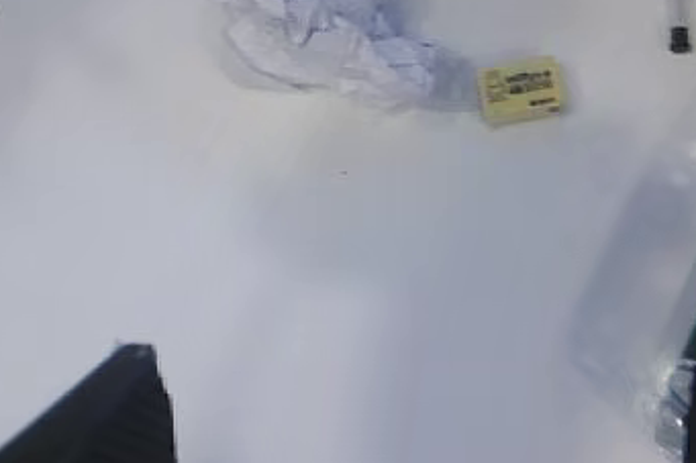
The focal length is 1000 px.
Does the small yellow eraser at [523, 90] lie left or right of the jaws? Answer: It's right for the small yellow eraser at [523, 90].
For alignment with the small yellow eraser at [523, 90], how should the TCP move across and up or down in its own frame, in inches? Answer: It's 1.8in right and 2.5in down in the gripper's frame.
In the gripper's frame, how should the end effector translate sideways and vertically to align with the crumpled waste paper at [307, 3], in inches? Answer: You'd move 1.5in left and 1.0in down.
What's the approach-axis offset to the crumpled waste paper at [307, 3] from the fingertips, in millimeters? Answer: 256mm in the pointing direction.
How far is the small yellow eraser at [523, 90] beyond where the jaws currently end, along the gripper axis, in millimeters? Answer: 269mm more.
